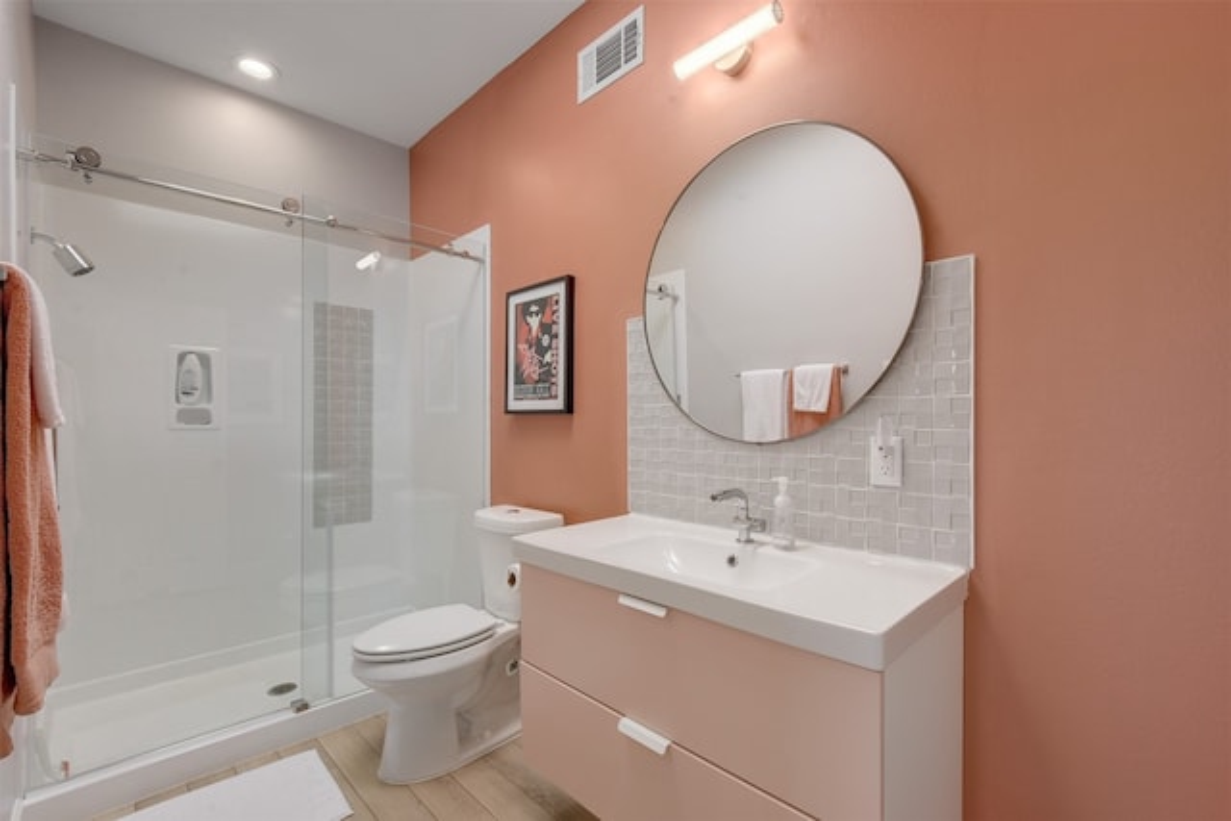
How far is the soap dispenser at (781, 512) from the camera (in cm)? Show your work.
Edges: (780, 476), (783, 548)
Physical size ≈ 18.8 cm
Size in the image = √((783 - 780)² + (548 - 476)²) = 72 px
Focal length ≈ 550 px
Distance = focal length · physical size / size in the image = 550 · 18.8 / 72 = 143.6 cm
